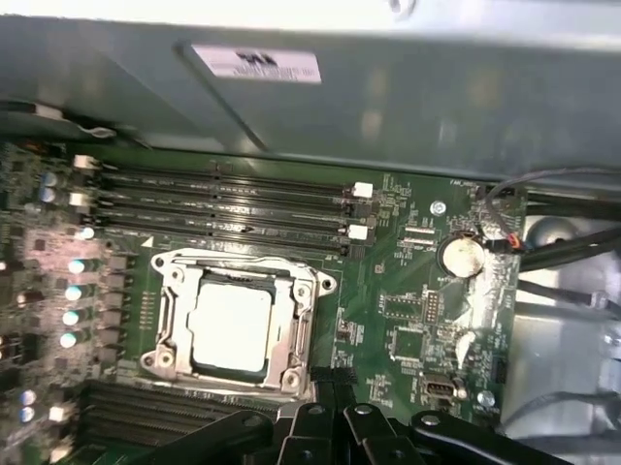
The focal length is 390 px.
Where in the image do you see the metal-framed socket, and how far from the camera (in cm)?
(170,321), 20.9 cm

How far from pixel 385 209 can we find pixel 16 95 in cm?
17.5

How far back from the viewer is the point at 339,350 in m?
0.20

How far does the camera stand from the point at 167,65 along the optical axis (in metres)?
0.10

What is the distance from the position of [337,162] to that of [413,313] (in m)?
0.09

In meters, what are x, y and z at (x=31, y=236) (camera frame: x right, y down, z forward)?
(-0.165, 0.000, 0.225)

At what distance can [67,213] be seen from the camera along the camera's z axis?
0.730ft

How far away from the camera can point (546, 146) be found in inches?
5.28

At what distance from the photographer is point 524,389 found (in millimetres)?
208

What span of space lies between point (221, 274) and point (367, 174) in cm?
9.5

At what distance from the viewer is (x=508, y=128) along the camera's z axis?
0.12 meters

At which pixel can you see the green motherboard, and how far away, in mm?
[408,300], 202 mm

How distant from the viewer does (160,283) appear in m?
0.22

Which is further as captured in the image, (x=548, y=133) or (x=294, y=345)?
(x=294, y=345)

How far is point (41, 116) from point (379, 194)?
0.17 meters

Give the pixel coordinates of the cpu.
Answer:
(233, 324)

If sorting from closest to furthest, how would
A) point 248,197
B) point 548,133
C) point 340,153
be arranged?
point 548,133, point 340,153, point 248,197

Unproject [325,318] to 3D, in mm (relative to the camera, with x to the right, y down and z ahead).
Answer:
(8, 44, 206)

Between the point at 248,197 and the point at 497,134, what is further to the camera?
the point at 248,197

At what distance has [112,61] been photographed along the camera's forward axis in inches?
4.18
